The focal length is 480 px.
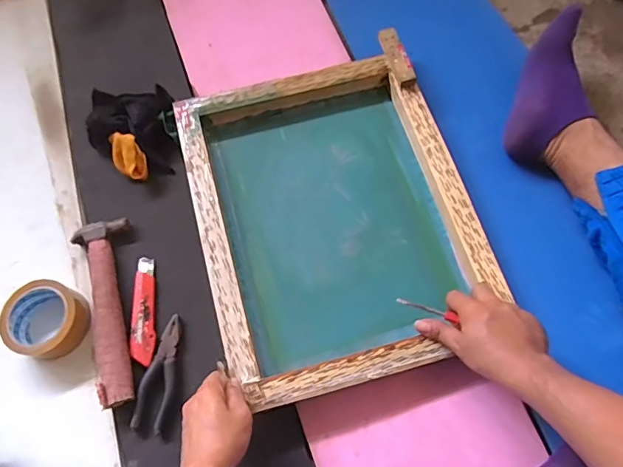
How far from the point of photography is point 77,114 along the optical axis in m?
0.780

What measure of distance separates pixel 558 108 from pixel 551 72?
0.174ft

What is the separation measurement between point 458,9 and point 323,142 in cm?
29.3

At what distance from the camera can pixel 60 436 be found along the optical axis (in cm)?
61.5

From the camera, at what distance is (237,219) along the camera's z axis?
69.7cm

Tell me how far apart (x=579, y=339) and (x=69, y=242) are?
2.362 feet

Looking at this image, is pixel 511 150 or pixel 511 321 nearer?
pixel 511 321

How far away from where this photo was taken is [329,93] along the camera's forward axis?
2.461 feet

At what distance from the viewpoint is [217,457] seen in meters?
0.477

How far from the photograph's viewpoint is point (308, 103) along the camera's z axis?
2.480 feet

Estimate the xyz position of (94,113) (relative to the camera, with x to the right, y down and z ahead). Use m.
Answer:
(-0.343, -0.190, 0.755)

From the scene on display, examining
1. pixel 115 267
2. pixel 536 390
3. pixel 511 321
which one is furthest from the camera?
pixel 115 267

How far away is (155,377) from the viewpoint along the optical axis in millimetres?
621

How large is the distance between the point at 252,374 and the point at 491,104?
51.5 cm

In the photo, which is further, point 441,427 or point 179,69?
point 179,69

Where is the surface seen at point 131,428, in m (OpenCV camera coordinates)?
(-0.230, 0.250, 0.611)

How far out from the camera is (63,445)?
0.612 m

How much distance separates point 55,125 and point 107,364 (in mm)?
413

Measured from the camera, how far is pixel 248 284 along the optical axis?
661mm

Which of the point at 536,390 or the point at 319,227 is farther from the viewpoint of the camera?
the point at 319,227

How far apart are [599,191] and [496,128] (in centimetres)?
17.2

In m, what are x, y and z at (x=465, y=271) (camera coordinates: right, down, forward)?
(0.214, 0.053, 0.663)

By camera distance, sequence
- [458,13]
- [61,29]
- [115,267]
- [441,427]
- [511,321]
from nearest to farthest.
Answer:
[511,321]
[441,427]
[115,267]
[458,13]
[61,29]
